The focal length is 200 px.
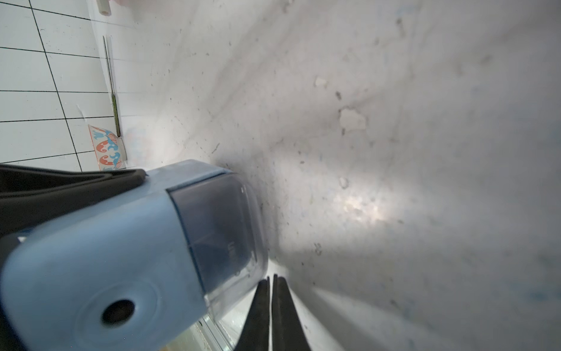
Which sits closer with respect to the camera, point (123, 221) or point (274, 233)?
point (123, 221)

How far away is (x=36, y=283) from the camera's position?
0.05 metres

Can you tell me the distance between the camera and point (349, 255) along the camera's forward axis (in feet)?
0.24

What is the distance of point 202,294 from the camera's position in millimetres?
81

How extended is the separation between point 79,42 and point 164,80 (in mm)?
558

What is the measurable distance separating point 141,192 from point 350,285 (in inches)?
3.46

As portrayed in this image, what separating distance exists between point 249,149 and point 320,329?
8.5 cm

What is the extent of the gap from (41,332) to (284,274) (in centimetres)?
8.6

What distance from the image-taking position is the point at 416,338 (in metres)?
0.06

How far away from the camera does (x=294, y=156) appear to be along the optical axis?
79 mm

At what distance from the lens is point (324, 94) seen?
6.4 cm

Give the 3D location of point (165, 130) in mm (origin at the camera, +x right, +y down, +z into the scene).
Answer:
(-112, -41, 189)

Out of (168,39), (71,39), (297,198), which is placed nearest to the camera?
(297,198)

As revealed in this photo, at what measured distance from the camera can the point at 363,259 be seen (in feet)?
0.23

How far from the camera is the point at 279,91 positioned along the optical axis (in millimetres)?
76

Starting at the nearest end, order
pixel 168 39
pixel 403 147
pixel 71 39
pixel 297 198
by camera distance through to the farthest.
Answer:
1. pixel 403 147
2. pixel 297 198
3. pixel 168 39
4. pixel 71 39

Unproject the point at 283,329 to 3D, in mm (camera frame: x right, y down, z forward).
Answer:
(1, 46, 65)

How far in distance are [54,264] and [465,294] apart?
0.355ft

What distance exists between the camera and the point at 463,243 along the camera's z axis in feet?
0.16

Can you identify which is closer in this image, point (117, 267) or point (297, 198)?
point (117, 267)

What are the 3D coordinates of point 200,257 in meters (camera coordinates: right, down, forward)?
(-0.032, 0.030, 0.077)

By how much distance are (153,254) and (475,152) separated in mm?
92

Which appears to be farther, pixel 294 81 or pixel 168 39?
pixel 168 39
